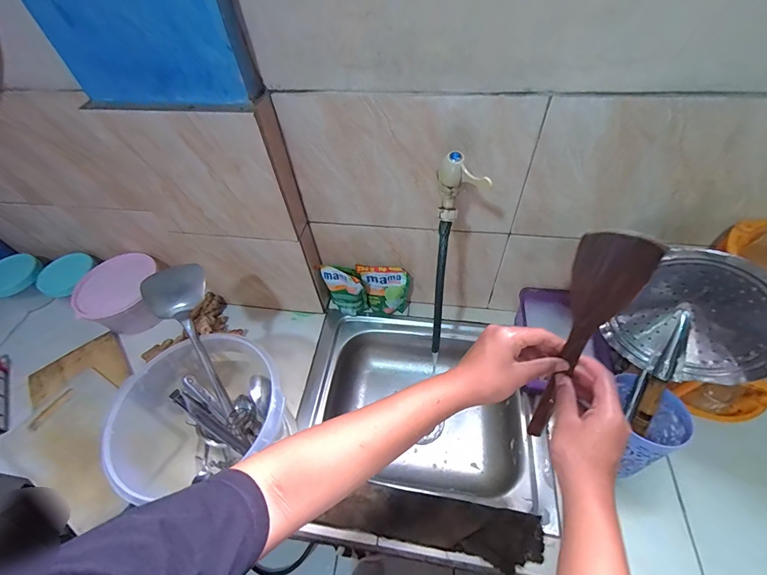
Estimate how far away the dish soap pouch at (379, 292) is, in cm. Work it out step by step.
Opposite edges: (359, 277), (409, 277)
Real size: about 11.6 cm
Size in the image = 409 - 359 = 50 px
Focal length: about 350 px
Distance = focal length * real size / size in the image = 350 * 11.6 / 50 = 81.2 cm
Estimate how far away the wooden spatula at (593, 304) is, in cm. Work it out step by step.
Opposite edges: (658, 242), (526, 430)
Real size: about 27.5 cm
Size in the image = sqrt((658 - 526)^2 + (430 - 242)^2) = 230 px
Distance = focal length * real size / size in the image = 350 * 27.5 / 230 = 41.8 cm
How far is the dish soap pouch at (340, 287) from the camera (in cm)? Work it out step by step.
Opposite edges: (335, 266), (356, 315)
Real size: about 12.6 cm
Size in the image = sqrt((356 - 335)^2 + (315 - 266)^2) = 53 px
Distance = focal length * real size / size in the image = 350 * 12.6 / 53 = 83.2 cm
